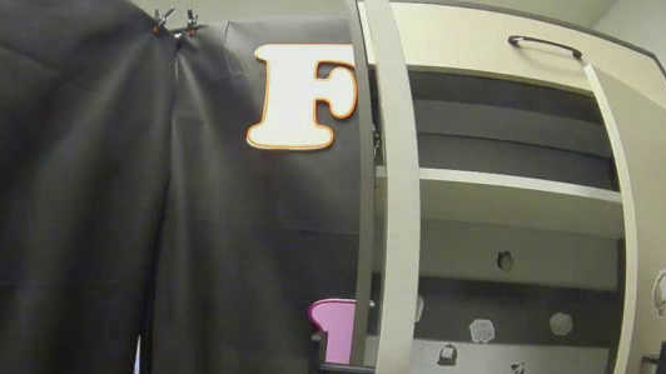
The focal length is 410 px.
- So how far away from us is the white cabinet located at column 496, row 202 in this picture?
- 54.1 cm
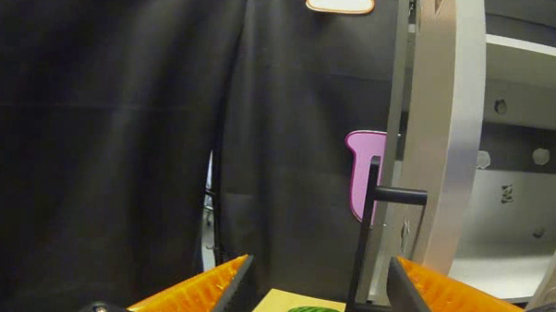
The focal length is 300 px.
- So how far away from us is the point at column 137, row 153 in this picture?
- 49.7 cm
